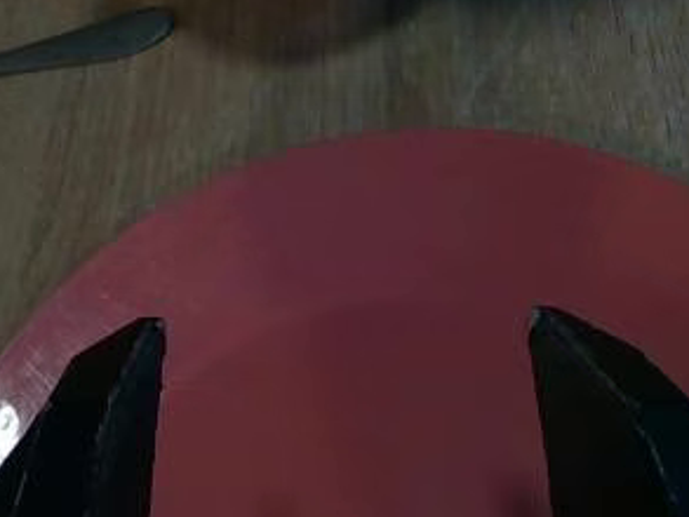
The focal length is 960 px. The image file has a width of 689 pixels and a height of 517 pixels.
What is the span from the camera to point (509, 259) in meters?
0.21

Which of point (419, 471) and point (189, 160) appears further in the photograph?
point (189, 160)

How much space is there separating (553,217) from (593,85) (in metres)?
0.05

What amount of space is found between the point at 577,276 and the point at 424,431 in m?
0.04

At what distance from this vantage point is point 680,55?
0.763 feet

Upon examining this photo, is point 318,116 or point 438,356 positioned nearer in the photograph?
point 438,356

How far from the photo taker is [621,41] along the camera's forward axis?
239 millimetres

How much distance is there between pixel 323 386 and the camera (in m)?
0.21

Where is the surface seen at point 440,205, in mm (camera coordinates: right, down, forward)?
(21, -12, 216)

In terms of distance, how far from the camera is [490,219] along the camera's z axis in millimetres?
211

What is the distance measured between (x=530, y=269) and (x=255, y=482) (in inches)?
2.91

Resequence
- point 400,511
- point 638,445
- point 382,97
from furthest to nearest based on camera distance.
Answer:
point 382,97 > point 400,511 > point 638,445

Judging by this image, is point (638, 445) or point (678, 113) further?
point (678, 113)

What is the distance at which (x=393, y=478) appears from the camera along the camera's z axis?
198mm

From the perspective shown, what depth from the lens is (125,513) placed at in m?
0.09

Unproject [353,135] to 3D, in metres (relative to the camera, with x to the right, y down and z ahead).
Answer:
(0.002, -0.029, 0.225)

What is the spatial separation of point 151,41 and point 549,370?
20.9 cm

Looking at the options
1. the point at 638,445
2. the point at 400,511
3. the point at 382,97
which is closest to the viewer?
the point at 638,445

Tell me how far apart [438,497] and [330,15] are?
141mm

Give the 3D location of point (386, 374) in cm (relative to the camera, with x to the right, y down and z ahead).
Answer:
(0.9, 2.5, 20.9)

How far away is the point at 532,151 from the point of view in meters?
0.21

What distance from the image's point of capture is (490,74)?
24.5 cm

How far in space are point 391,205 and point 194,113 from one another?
0.08 meters
